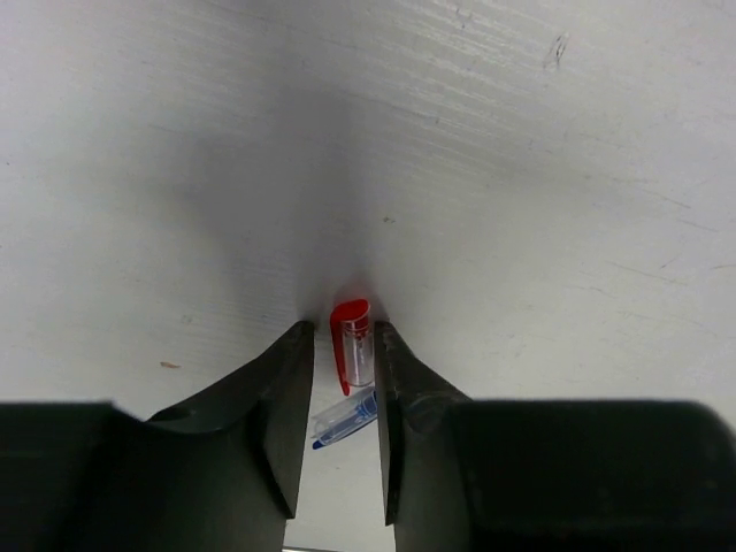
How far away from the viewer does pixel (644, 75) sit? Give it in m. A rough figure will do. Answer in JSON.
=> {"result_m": 0.09}
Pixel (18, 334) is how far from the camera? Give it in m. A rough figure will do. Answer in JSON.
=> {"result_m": 0.15}
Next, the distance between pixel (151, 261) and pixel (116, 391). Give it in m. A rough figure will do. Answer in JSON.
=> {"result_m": 0.08}
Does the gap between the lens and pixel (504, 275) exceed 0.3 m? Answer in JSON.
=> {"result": false}
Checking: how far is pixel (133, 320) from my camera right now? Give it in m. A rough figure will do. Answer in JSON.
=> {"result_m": 0.15}
